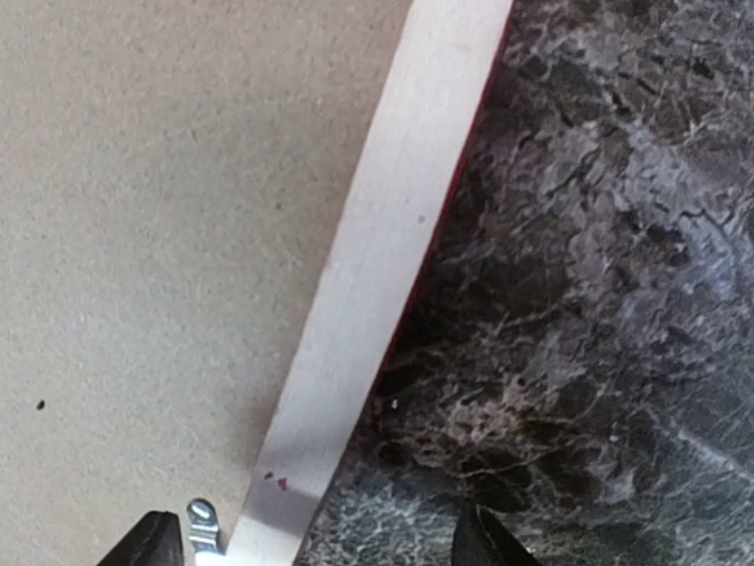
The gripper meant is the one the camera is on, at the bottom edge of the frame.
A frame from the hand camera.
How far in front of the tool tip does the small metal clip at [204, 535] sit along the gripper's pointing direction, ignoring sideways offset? 2.0 centimetres
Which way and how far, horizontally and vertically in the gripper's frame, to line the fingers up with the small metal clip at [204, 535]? 3.0 centimetres left; 2.9 centimetres down
